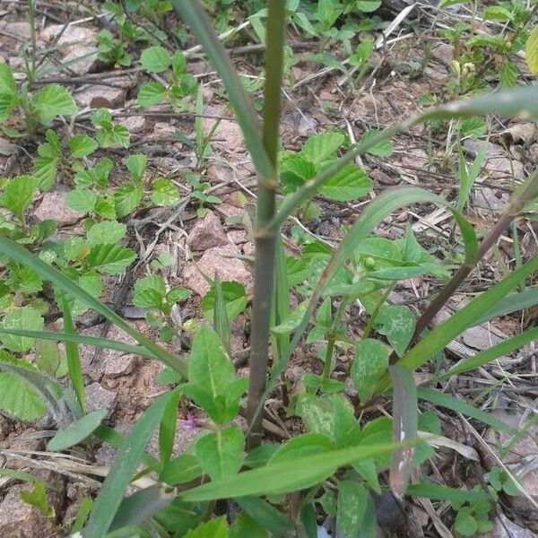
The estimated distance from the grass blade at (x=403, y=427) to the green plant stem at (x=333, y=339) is 102 millimeters.
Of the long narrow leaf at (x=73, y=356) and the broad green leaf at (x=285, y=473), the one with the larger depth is the long narrow leaf.
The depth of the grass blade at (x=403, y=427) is 506 millimeters.
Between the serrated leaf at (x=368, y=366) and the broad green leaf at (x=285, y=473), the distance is 138 millimeters.
